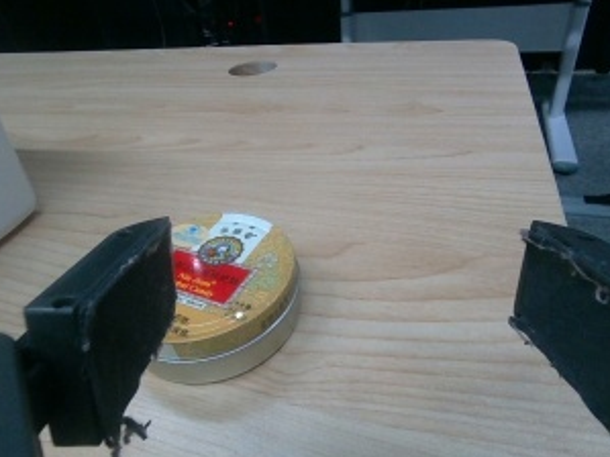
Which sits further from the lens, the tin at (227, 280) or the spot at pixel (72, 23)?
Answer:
the spot at pixel (72, 23)
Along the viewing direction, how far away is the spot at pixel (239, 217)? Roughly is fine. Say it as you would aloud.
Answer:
nineteen centimetres
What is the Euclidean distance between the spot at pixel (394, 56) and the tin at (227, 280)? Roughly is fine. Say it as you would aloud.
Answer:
thirty-six centimetres
